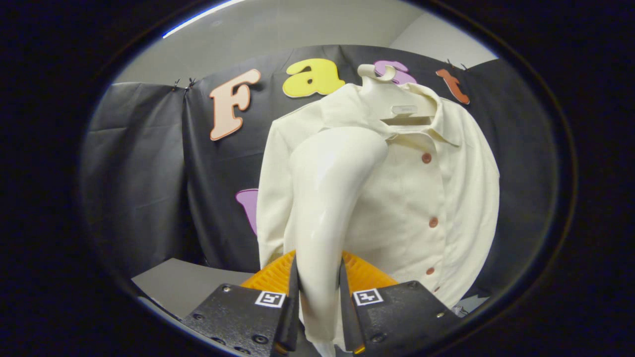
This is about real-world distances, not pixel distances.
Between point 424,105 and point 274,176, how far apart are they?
24.7cm

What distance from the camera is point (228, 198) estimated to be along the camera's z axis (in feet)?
1.86

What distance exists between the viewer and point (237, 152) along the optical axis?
537 millimetres

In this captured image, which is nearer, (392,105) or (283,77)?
(392,105)

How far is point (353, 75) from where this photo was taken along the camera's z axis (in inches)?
19.48

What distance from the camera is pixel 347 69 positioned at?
0.49 m

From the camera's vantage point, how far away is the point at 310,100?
0.51 meters

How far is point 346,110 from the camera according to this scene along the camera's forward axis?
0.570 ft

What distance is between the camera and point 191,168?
0.52 metres

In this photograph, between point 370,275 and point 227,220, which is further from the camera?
point 227,220

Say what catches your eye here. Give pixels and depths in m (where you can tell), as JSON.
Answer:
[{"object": "garment steamer", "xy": [330, 198]}, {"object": "shirt", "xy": [426, 198], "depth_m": 0.167}, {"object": "pale hanger", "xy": [384, 82]}]

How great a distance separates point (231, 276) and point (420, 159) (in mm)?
527

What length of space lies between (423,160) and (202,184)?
723mm

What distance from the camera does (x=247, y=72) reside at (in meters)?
0.48

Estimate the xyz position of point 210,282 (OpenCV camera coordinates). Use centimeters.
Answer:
(-30.2, 30.3, 27.9)

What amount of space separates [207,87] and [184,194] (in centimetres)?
59.0

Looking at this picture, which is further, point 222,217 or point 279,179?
point 222,217

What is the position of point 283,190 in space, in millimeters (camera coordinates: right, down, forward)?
(-49, 8, 208)
